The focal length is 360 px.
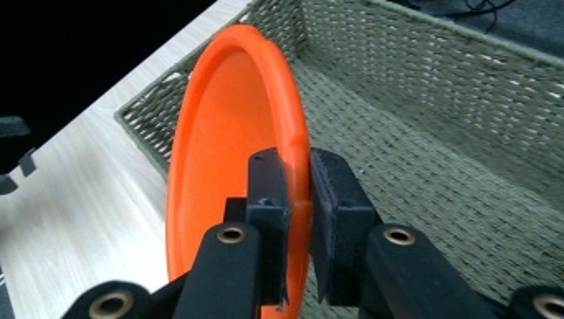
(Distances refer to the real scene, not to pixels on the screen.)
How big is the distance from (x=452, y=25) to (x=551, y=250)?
20.1cm

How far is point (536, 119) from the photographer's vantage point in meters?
0.306

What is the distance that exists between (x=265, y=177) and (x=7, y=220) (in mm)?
581

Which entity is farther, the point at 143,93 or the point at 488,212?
the point at 143,93

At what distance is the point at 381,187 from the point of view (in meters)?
0.372

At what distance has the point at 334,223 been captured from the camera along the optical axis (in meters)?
0.073

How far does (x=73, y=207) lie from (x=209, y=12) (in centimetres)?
39.1

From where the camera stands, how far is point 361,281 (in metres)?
0.074

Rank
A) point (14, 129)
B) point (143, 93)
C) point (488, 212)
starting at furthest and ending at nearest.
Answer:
point (14, 129) → point (143, 93) → point (488, 212)

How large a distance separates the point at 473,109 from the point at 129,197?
1.338 feet

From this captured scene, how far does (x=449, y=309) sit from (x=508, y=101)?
1.046 ft

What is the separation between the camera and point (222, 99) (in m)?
0.208

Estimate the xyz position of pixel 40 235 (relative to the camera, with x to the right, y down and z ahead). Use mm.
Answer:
(-329, 104, 469)

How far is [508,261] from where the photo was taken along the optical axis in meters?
0.312

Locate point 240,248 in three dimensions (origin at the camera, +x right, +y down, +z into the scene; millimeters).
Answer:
(-8, 16, 65)

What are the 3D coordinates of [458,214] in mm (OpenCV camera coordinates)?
(161, 50, 341)

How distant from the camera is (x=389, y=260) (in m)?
0.062

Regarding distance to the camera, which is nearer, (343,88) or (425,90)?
(425,90)

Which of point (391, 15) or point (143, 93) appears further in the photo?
point (143, 93)

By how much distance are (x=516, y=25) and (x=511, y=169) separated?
130.9cm

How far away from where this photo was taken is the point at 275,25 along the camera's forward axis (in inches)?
17.16

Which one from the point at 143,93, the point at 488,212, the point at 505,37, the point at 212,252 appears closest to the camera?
the point at 212,252

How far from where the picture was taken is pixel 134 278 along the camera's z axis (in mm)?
398
